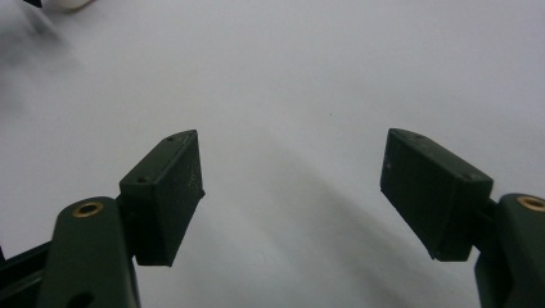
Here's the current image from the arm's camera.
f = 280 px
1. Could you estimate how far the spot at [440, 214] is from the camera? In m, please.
Around 0.075 metres
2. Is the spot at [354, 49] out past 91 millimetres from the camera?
Yes
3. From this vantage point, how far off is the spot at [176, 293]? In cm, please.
Around 12.9 centimetres
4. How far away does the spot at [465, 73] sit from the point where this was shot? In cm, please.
Around 16.2 centimetres
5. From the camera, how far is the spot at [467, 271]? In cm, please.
Around 11.3 centimetres
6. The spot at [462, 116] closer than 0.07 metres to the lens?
No
